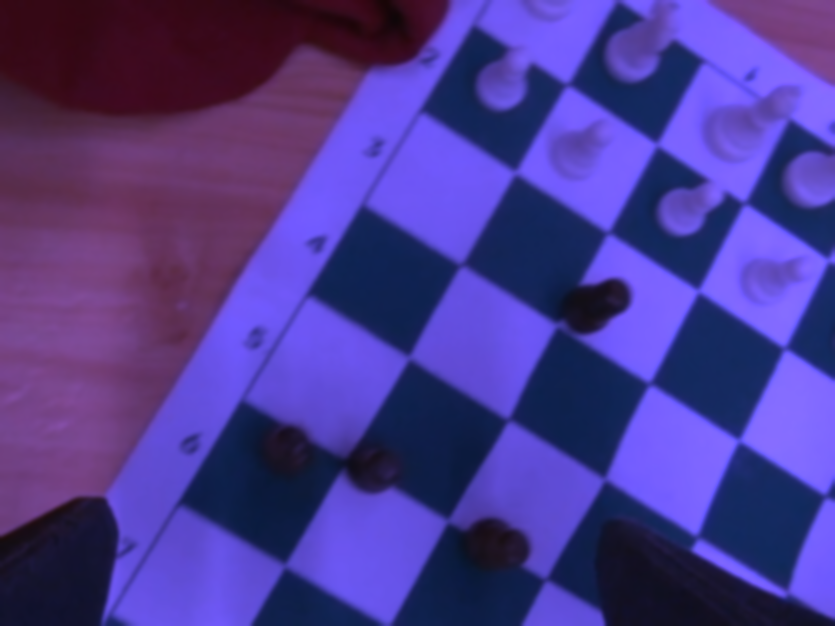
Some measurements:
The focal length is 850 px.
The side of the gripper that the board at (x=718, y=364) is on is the right.
